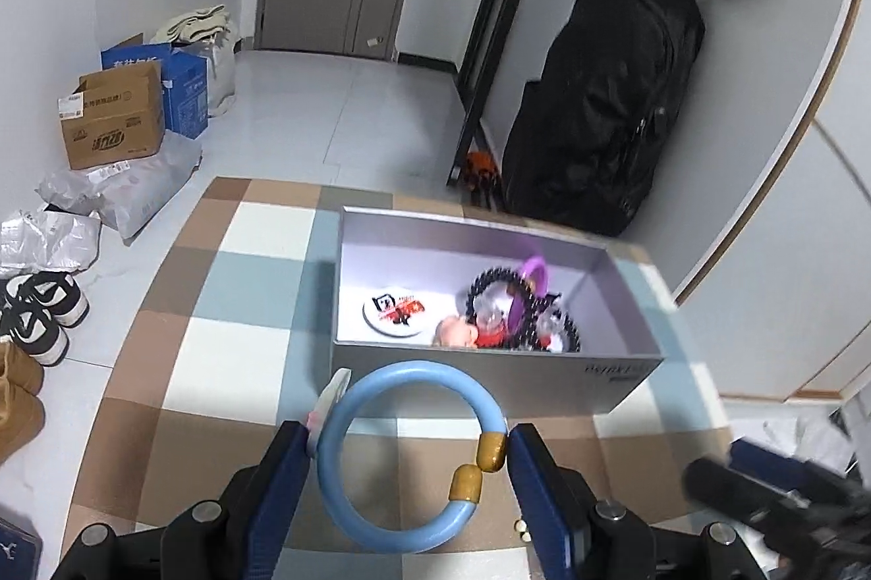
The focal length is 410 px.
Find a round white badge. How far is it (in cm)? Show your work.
Position in the image: (394, 313)
Edges: (363, 307), (427, 317)
Size in the image = √((427 − 363)² + (317 − 307)²) = 65 px
Real size ≈ 4.0 cm
Depth = focal length × real size ÷ size in the image = 410 × 4.0 ÷ 65 = 25.2 cm
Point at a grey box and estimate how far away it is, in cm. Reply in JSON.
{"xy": [431, 256], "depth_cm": 25.0}
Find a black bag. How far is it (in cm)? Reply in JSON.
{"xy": [591, 128], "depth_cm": 43.2}
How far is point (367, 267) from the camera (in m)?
0.251
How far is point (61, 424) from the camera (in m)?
0.515
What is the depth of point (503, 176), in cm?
66.9
